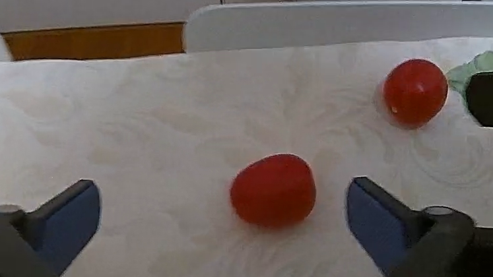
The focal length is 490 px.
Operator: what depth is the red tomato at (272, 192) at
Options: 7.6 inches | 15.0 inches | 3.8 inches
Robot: 7.6 inches
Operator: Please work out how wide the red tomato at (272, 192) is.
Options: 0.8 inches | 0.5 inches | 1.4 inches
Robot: 1.4 inches
